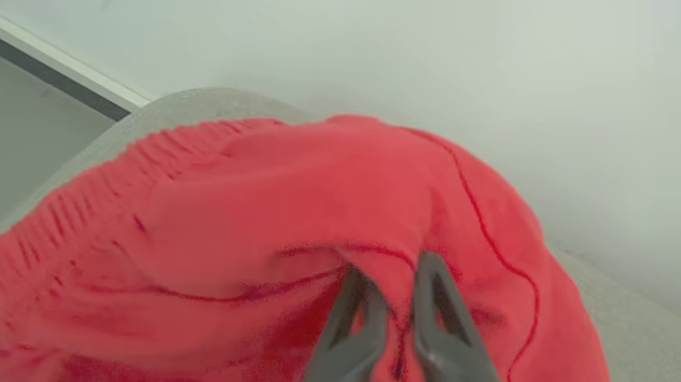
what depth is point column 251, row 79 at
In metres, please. 0.480 m
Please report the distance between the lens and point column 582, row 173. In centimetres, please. 42.6 cm
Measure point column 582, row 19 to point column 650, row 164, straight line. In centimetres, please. 13.4 cm
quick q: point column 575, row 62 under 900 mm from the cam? yes
